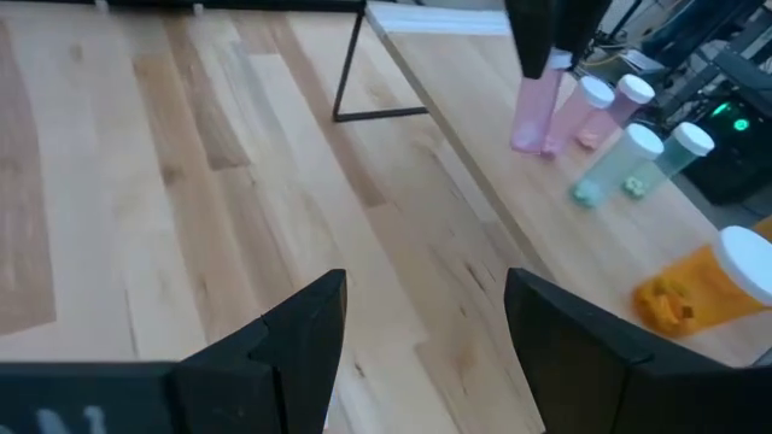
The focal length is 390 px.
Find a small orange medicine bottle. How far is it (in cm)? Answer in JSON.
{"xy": [712, 289], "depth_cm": 20.6}
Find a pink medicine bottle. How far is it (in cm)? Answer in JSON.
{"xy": [537, 92], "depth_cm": 23.6}
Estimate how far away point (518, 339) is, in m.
0.10
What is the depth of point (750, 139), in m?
1.99
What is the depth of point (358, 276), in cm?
36.8
